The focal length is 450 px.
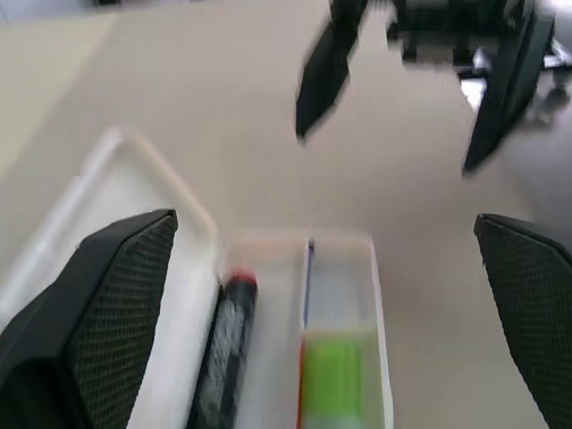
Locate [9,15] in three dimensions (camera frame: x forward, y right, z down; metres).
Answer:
(0.926, -0.580, -0.419)

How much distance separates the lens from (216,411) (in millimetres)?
193

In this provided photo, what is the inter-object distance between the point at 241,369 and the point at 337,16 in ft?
0.56

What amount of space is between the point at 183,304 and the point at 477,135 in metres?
0.16

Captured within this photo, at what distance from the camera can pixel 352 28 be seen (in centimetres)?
21.1

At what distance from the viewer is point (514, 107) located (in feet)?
0.54

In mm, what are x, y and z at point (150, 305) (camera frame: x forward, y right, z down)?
(87, -26, 18)

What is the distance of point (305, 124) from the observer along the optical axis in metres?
0.21

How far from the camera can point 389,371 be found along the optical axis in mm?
208

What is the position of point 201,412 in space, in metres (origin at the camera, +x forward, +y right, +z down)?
(0.193, -0.036, 0.084)

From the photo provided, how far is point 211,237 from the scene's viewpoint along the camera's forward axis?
258 mm

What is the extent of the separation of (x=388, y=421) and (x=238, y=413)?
66mm

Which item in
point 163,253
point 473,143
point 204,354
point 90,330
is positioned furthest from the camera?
point 204,354

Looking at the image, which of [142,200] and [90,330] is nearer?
[90,330]

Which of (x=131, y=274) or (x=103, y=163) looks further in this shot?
(x=103, y=163)

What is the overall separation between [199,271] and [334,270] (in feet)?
0.24

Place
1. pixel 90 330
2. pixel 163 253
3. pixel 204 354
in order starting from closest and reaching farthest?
1. pixel 90 330
2. pixel 163 253
3. pixel 204 354

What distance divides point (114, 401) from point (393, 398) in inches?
6.20

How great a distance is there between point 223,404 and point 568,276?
0.16 metres

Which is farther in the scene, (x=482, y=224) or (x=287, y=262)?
(x=287, y=262)

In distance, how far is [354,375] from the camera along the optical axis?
0.20 meters

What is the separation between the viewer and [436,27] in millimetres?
181

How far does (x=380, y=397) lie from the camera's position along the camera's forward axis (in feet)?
0.65
